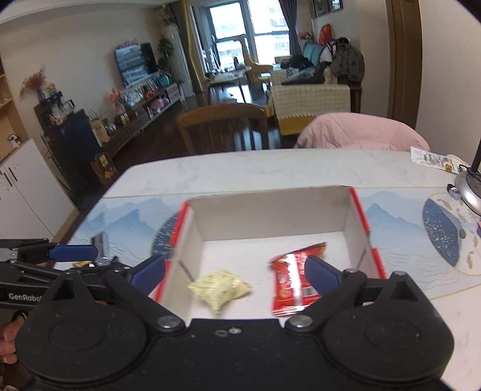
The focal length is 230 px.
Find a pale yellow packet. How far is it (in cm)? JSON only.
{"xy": [221, 289], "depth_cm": 31.0}
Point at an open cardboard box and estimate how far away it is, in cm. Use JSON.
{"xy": [271, 217], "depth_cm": 38.5}
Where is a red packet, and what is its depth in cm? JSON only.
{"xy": [293, 280], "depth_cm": 31.3}
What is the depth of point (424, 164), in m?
0.47
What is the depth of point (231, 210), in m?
0.38
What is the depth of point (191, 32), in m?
3.58
